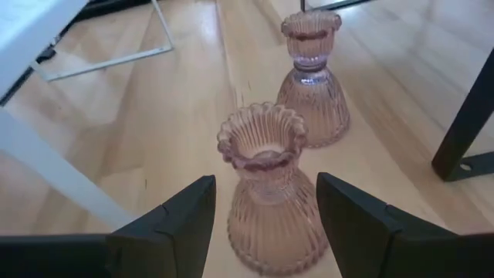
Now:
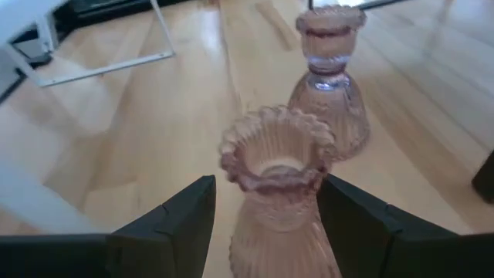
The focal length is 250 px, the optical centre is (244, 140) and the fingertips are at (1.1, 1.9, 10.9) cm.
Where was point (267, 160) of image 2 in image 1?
[257, 146]
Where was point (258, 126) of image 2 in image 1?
[248, 118]
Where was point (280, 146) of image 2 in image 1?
[267, 135]
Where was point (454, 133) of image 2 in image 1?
[423, 122]
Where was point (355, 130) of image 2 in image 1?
[335, 119]
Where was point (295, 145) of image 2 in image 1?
[278, 134]
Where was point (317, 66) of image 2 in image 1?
[301, 64]
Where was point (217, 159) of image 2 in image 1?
[215, 144]
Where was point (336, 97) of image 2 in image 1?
[318, 91]
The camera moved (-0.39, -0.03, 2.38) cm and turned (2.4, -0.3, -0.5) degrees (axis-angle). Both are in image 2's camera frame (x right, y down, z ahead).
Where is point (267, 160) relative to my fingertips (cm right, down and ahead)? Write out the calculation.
Match in image 1: (257, 146)
Lens distortion: small
Corrected for the turn = (257, 146) rotated by (-2.4, 0.3, 0.5) degrees = (258, 157)
Parallax in x = 258 - 267 = -9 px, too small to triangulate
Estimated depth ~ 10.0 cm
Right of the camera = (x - centre x) * depth / focal length = (267 - 244) * 10.0 / 250 = 0.9 cm
Down from the camera = (y - centre y) * depth / focal length = (160 - 140) * 10.0 / 250 = 0.8 cm
Offset = (right, down, depth) - fingertips = (0.9, 0.8, 10.0) - (1.1, 1.9, 10.9) = (-0.2, -1.1, -0.9) cm
Between the fingers? maybe
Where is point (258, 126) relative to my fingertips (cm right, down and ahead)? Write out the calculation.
Match in image 1: (248, 118)
Lens distortion: small
Corrected for the turn = (248, 118) rotated by (-2.4, 0.3, 0.5) degrees = (249, 129)
Parallax in x = 249 - 258 = -9 px, too small to triangulate
Estimated depth ~ 9.6 cm
Right of the camera = (x - centre x) * depth / focal length = (258 - 244) * 9.6 / 250 = 0.5 cm
Down from the camera = (y - centre y) * depth / focal length = (126 - 140) * 9.6 / 250 = -0.5 cm
Offset = (right, down, depth) - fingertips = (0.5, -0.5, 9.6) - (1.1, 1.9, 10.9) = (-0.6, -2.4, -1.3) cm
Between the fingers? no
